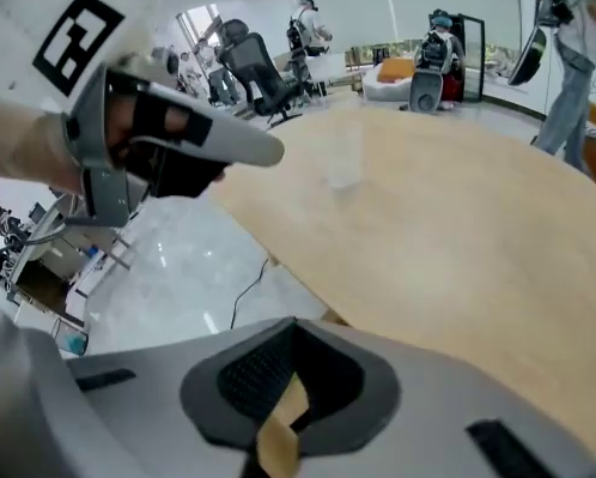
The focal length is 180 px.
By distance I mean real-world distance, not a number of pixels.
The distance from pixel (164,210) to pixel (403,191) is 201.0 centimeters.
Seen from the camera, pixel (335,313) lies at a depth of 15.9 centimeters.
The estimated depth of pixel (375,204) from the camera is 22.1 centimeters.
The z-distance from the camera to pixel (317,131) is 43.4 centimeters.
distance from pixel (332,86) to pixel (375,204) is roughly 343.3 centimeters
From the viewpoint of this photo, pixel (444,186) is 20.1 centimeters away.
